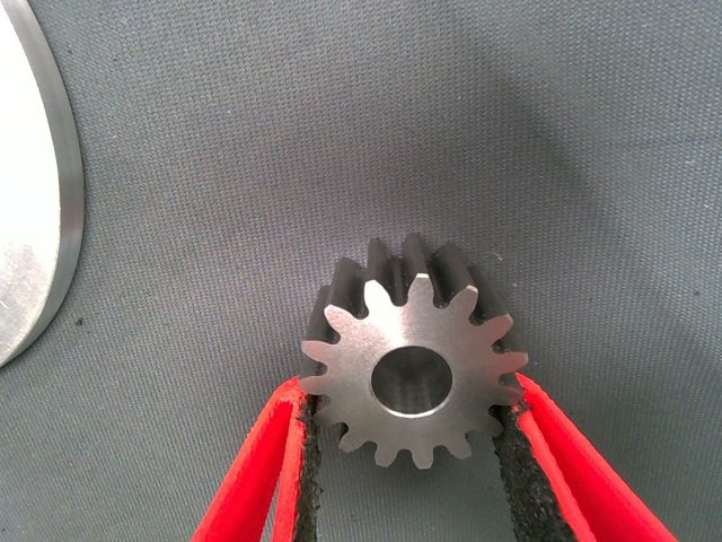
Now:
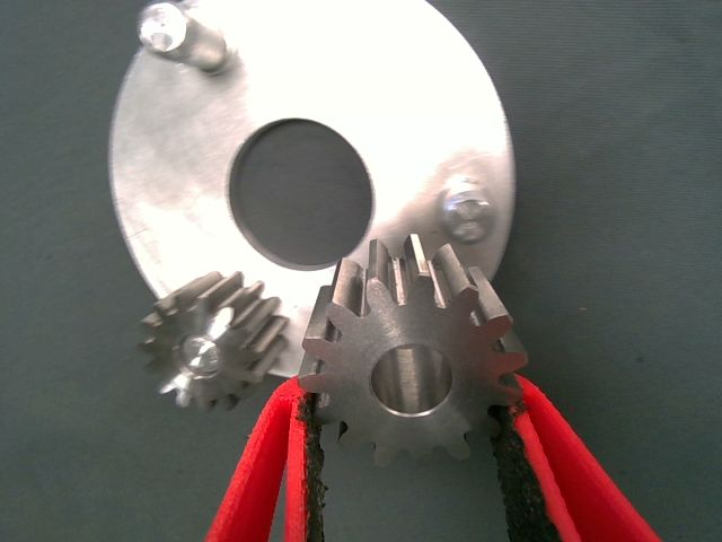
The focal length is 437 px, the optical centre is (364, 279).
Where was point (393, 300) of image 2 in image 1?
moved
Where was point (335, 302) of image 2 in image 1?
moved
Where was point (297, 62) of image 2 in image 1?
out of view
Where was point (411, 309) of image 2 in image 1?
moved
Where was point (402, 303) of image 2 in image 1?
moved
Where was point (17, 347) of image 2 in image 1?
out of view
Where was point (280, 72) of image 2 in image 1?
out of view
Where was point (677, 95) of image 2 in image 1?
out of view
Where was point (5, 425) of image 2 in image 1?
out of view
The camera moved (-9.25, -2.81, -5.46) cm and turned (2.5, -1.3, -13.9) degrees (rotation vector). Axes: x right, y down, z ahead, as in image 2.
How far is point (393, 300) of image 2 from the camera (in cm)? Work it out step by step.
Same point in image 1: it moved, so can't triangulate
Estimated depth ≈ 7.6 cm
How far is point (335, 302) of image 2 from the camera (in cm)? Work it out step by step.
Same point in image 1: it moved, so can't triangulate
Estimated depth ≈ 7.7 cm
